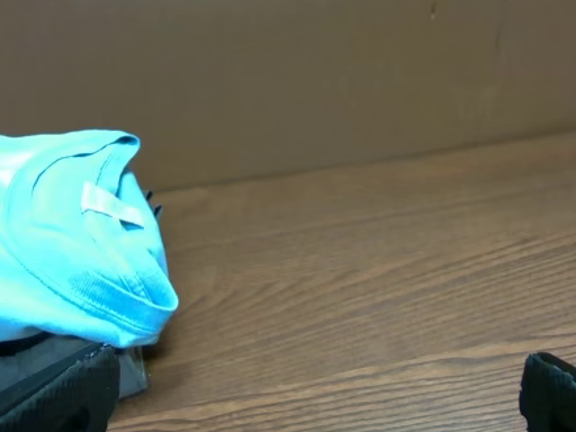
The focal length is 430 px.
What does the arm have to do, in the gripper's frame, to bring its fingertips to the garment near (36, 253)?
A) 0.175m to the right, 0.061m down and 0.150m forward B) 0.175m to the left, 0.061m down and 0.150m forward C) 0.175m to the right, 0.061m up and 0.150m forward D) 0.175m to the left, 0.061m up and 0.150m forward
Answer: B
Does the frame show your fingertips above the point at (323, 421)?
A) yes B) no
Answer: A
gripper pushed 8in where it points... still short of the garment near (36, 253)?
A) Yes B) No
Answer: B
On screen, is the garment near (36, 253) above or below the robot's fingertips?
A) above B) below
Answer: A
